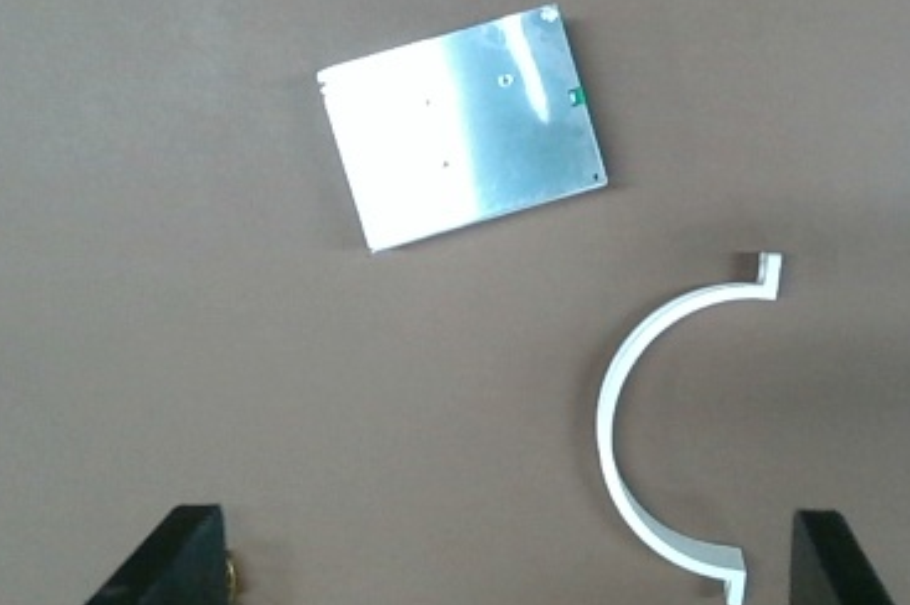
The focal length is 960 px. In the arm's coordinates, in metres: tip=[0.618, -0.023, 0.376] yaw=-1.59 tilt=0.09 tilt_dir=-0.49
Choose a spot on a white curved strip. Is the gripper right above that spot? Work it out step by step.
White curved strip: at (717, 561)
Spot straight below the gripper: (526, 302)
Offset right in the picture ≈ 0.104 m
Offset up in the picture ≈ -0.146 m
Picture right, in the arm's axes = (cos(yaw), sin(yaw)) = (cos(-1.59), sin(-1.59)) = (-0.019, -1.000)
Picture up, in the arm's axes = (-sin(yaw), cos(yaw)) = (1.000, -0.019)
Move = offset right · picture right + offset up · picture up = 0.104 · (-0.019, -1.000) + (-0.146) · (1.000, -0.019) = (-0.148, -0.101) m
New position = tip + move = (0.618, -0.023) + (-0.148, -0.101) = (0.470, -0.124) m
Distance to move = √((-0.148)² + (-0.101)²) = 0.179 m
Lined up (within 0.02 m)? 0.179 ≥ 0.02, so no
